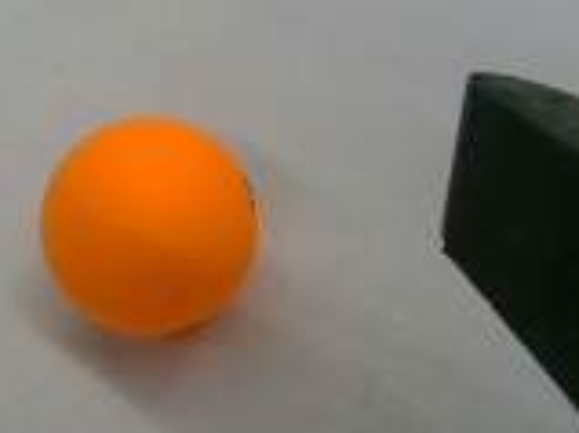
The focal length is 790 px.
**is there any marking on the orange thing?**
yes, a small dark mark near its right edge

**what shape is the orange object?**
it's round, like a sphere.

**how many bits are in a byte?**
eight

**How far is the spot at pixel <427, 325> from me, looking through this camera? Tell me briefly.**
Looks like 6.2in.

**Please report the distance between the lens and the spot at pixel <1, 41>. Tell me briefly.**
Its depth is about 7.4in.

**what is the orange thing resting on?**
a plain pale grey surface

